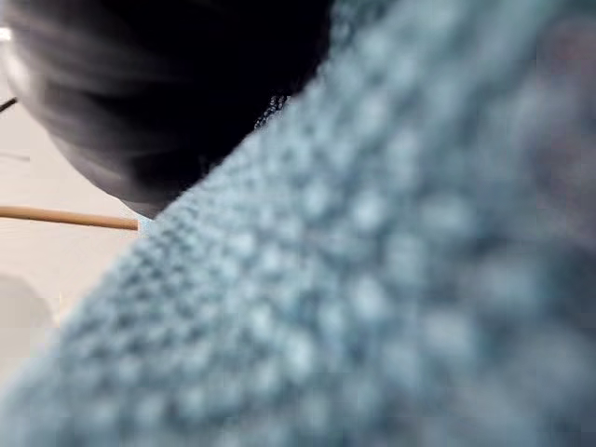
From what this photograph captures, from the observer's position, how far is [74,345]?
0.047 metres

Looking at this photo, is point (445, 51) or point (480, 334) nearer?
point (445, 51)

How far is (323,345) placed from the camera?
7.1 centimetres

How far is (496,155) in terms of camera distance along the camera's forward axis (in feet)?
0.214

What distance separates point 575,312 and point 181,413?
0.092m

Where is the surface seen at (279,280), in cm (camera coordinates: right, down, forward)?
(-0.2, 0.8, 5.0)

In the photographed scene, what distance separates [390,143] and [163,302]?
5.0cm

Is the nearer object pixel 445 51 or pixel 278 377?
pixel 445 51

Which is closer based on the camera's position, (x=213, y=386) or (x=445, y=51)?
(x=445, y=51)

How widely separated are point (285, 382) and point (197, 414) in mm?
22

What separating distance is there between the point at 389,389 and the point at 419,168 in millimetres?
55

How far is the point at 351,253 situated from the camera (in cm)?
7.3

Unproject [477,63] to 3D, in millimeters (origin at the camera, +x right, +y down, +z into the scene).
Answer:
(42, -38, 63)

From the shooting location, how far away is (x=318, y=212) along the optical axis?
1.94 inches

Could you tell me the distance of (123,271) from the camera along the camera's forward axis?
48 mm

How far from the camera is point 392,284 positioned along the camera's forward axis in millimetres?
71

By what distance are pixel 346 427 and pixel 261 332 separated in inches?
1.20

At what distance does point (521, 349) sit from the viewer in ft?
0.210

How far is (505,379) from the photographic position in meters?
0.064

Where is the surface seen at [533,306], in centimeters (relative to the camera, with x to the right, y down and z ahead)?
(5.5, 1.7, 6.4)

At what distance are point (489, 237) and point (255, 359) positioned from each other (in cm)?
6.5
